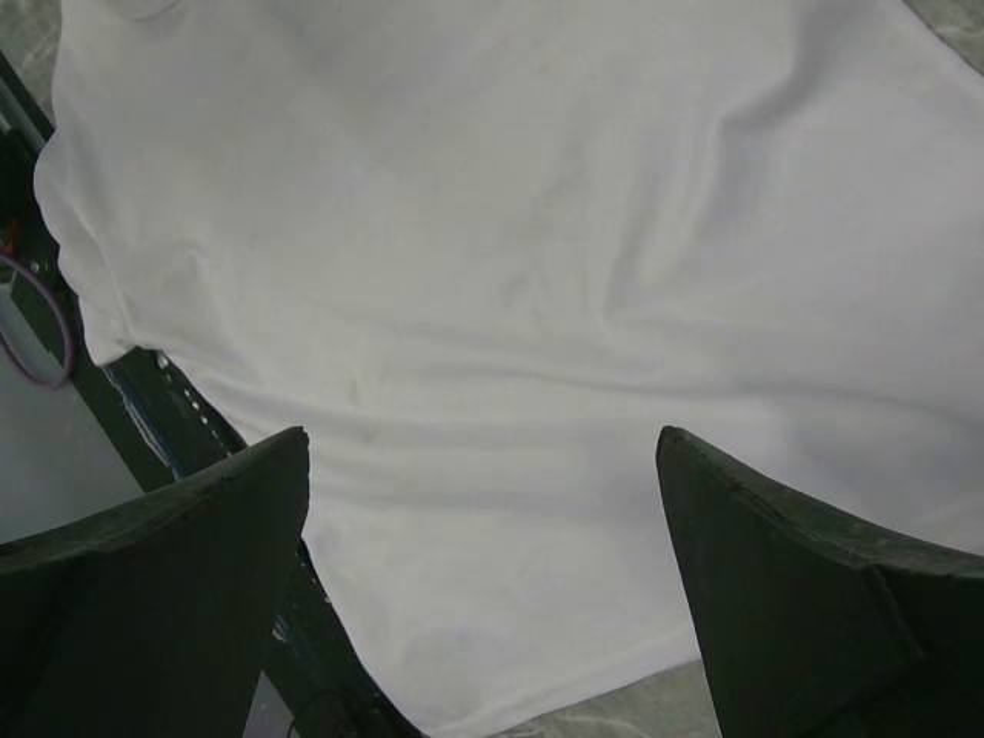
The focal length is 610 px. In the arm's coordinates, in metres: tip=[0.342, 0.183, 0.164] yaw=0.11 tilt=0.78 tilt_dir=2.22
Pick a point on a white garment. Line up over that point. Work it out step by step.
White garment: pixel (494, 239)
Going straight down, the gripper lands at: (644, 342)
Offset right in the picture ≈ -0.076 m
Offset up in the picture ≈ 0.046 m
Picture right, in the arm's axes = (cos(yaw), sin(yaw)) = (cos(0.11), sin(0.11)) = (0.994, 0.110)
Picture up, in the arm's axes = (-sin(yaw), cos(yaw)) = (-0.110, 0.994)
Move = offset right × picture right + offset up × picture up = -0.076 × (0.994, 0.110) + 0.046 × (-0.110, 0.994) = (-0.081, 0.037) m
New position = tip + move = (0.342, 0.183) + (-0.081, 0.037) = (0.261, 0.220) m
Length of the move = √((-0.081)² + 0.037²) = 0.089 m
Already lined up (within 0.02 m)? 0.089 ≥ 0.02, so no
